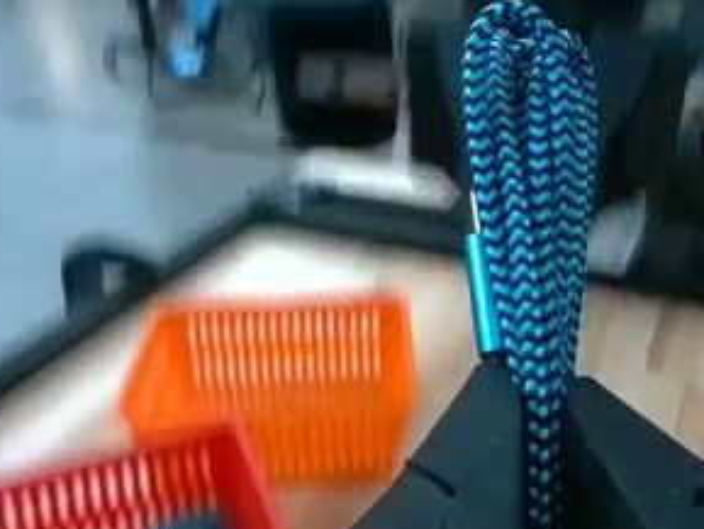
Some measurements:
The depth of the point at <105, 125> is 155.2 inches.
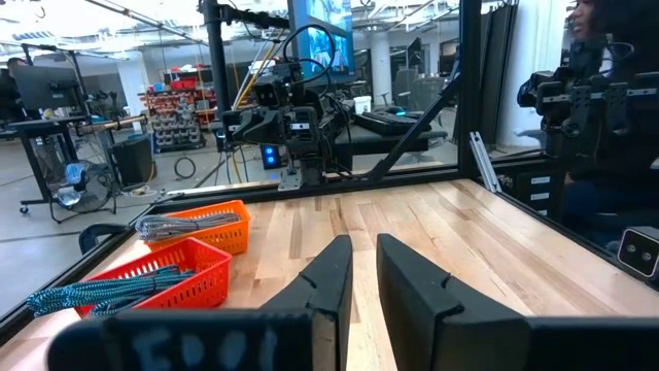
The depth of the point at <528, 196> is 30.9 inches.
